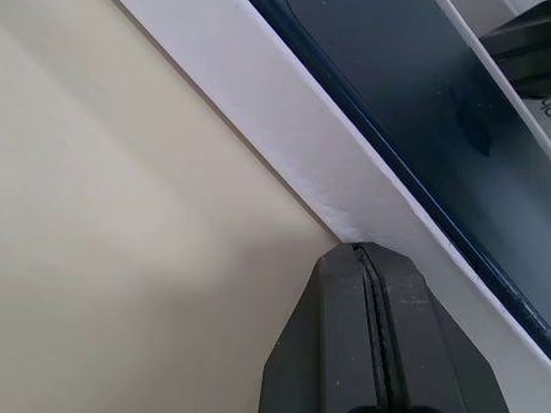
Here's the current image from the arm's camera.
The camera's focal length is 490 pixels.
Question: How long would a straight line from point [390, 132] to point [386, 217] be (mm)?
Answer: 16 millimetres

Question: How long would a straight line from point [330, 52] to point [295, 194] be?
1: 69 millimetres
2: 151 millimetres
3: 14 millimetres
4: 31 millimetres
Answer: 4

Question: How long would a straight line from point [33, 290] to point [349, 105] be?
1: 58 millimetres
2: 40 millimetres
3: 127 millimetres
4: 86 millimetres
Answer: 1

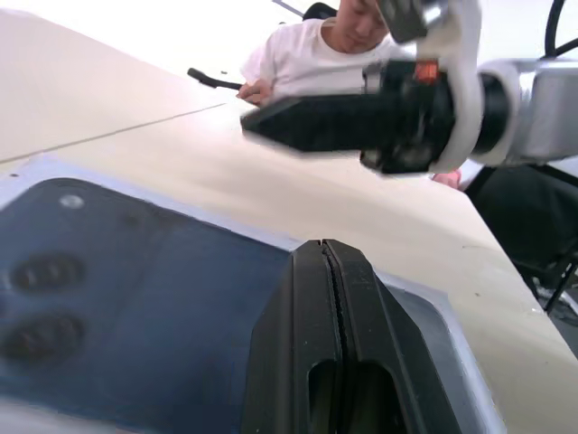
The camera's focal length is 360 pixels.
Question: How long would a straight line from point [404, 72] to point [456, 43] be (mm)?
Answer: 28 millimetres

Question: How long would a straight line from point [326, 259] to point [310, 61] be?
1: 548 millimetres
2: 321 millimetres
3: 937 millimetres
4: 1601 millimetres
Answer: 3

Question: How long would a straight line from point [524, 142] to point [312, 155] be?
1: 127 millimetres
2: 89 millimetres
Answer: 1

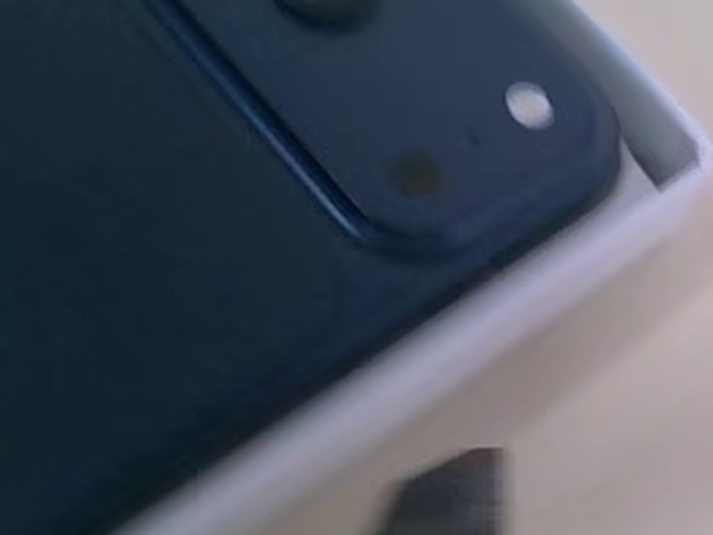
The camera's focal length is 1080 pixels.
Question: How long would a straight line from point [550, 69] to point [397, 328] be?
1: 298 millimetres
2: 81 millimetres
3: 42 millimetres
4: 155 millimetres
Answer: 3

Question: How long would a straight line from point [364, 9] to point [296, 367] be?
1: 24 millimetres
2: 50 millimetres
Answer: 2

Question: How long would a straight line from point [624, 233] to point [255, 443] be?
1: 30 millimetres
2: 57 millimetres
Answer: 2

